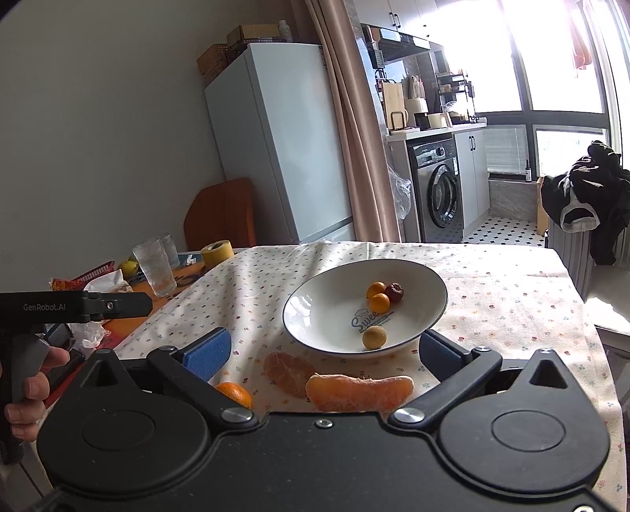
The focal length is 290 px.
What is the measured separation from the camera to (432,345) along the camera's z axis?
0.378 feet

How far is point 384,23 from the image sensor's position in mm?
1481

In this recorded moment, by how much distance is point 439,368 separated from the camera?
10.8 cm

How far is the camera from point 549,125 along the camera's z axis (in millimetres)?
1767

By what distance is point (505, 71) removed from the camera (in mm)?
1854

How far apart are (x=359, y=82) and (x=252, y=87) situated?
20.31 inches

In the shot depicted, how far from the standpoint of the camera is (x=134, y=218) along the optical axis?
1204mm

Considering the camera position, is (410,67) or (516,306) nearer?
(516,306)

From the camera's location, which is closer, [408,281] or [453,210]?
[408,281]

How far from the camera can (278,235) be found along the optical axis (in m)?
1.277

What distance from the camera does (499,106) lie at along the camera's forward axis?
2.089m

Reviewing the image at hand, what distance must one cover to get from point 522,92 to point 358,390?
281.5 cm

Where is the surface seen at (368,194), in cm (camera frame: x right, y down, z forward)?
(21.3, -30.5, 134.5)

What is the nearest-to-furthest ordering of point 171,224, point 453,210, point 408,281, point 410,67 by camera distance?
point 408,281, point 171,224, point 453,210, point 410,67

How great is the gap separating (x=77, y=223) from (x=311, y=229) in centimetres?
112.2

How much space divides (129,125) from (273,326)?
1.337m

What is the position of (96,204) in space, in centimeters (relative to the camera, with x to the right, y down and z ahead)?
(-106.7, -26.1, 105.8)

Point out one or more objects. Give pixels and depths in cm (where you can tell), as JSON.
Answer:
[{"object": "yellowish round fruit", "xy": [374, 337], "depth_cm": 30.6}, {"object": "white bowl", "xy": [315, 310], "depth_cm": 39.9}, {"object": "small whole orange", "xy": [234, 393]}, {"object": "dark red fruit", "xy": [395, 292], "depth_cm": 37.7}]
